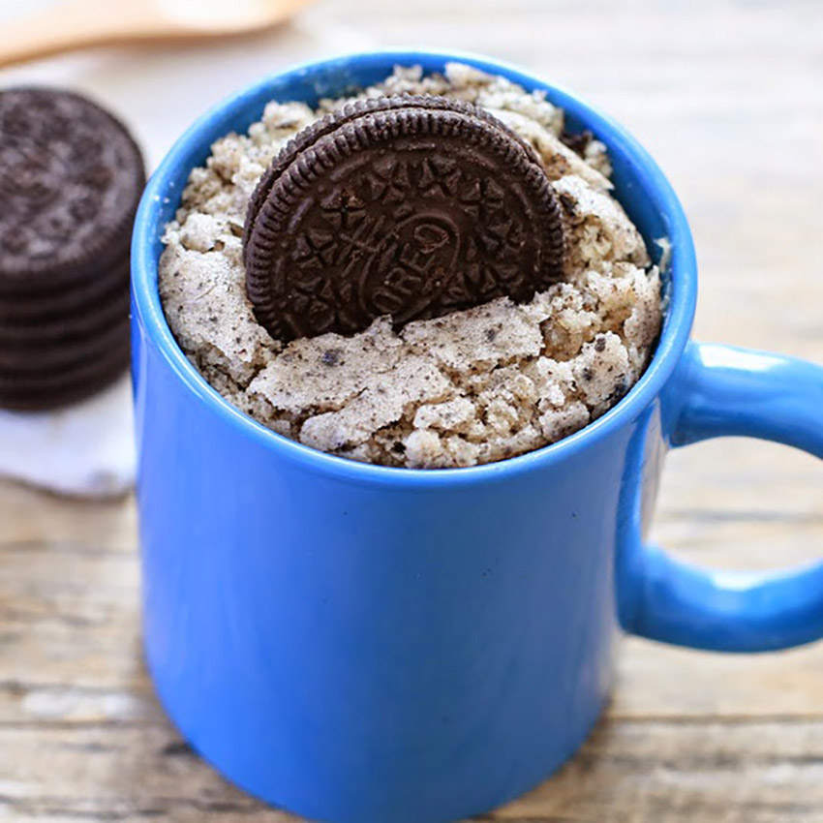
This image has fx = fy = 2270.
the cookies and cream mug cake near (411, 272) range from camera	0.325 metres
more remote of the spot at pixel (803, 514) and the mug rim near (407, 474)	The spot at pixel (803, 514)
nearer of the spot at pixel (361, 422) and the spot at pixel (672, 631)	The spot at pixel (361, 422)
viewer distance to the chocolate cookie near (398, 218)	0.322 metres
